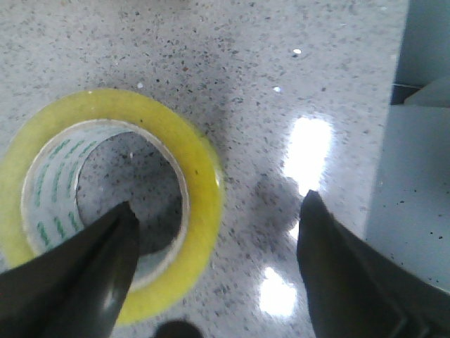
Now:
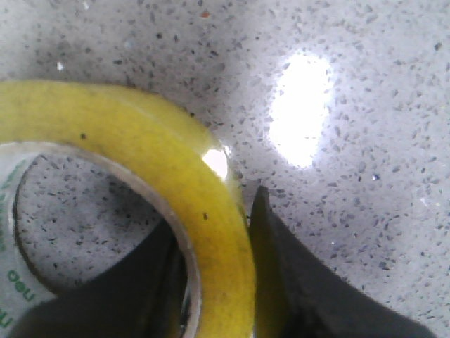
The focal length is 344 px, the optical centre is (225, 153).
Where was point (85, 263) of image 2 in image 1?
hidden
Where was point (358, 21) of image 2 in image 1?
[275, 74]
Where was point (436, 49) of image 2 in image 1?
[322, 91]
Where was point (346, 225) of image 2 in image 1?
[272, 201]
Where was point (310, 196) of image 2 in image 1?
[249, 181]
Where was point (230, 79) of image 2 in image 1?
[199, 106]
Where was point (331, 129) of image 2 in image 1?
[261, 138]
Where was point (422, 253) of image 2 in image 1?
hidden
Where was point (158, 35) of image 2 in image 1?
[157, 80]
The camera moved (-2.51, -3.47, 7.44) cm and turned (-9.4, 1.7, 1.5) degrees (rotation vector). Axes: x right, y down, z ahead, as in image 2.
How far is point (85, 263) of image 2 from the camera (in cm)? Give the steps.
Same point in image 1: hidden, so can't triangulate
Estimated depth ≈ 14.5 cm
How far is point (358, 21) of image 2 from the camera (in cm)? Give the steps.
Same point in image 1: (275, 74)
Lens distortion: small
Without the rotation = (275, 74) rotated by (9.4, -1.7, -1.5) degrees = (264, 11)
Shift in x = 264 - 358 = -94 px
Pixels from centre = 264 - 225 = 39 px
Depth = (focal length × move right - pixels from centre × move ahead) / shift = (344 × (-2.51) - 39 × 7.44) / (-94) = (-863.44 - 290.16) / (-94) = -1153.6 / (-94) = 12.3 cm
